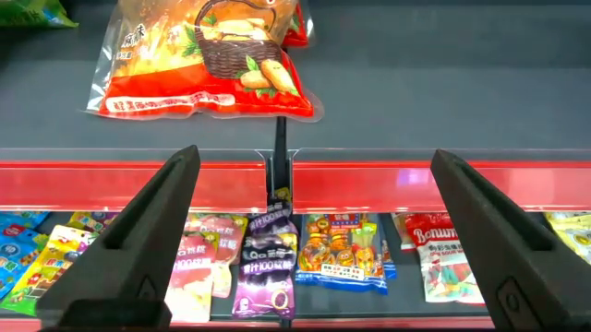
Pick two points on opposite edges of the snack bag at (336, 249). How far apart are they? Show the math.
Physical span ~ 15.3 cm
Edge pixels: (302, 246), (382, 254)
Apparent span = sqrt((382 - 302)**2 + (254 - 246)**2) = 80 px
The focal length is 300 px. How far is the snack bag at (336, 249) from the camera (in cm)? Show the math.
Distance = focal length * physical span / apparent span = 300 * 15.3 / 80 = 57.4 cm
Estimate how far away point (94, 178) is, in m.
0.22
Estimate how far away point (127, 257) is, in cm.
7.3
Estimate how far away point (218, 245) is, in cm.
58.2
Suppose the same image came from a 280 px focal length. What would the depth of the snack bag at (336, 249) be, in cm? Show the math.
Distance = focal length * physical span / apparent span = 280 * 15.3 / 80 = 53.5 cm
